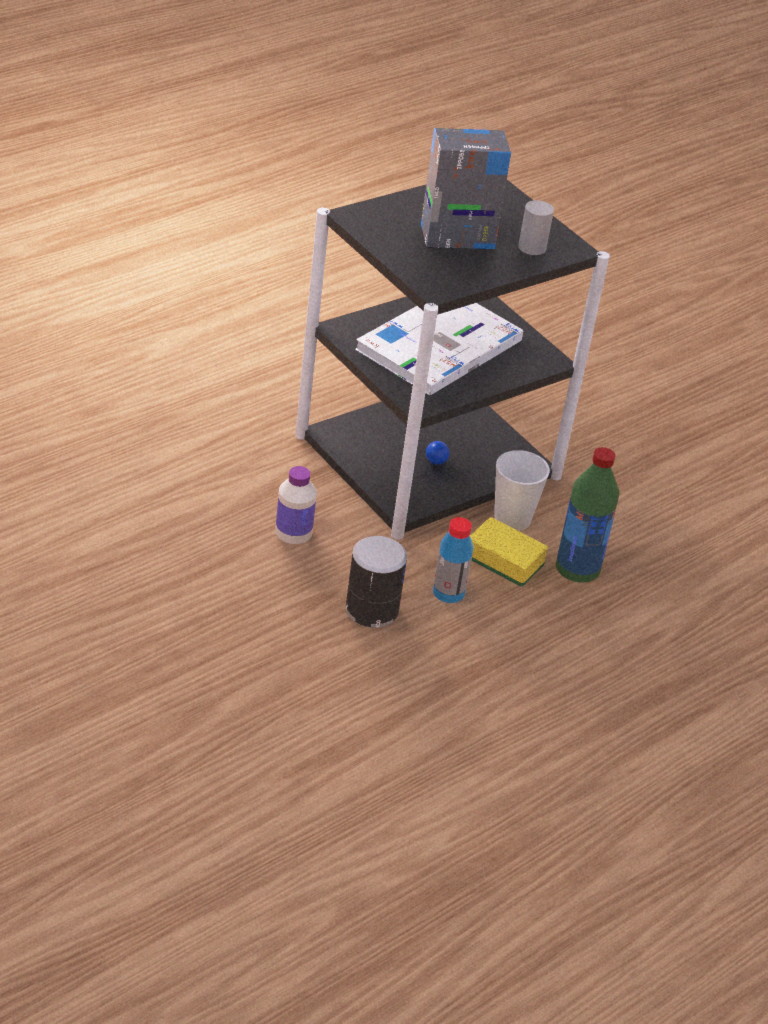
Looking through the camera, the ball at (437, 452) is about 2.79 meters away.
The bottle at (589, 520) appears at a camera distance of 2.60 meters.
Measured from the camera, the can at (376, 581) is 2.49 meters away.
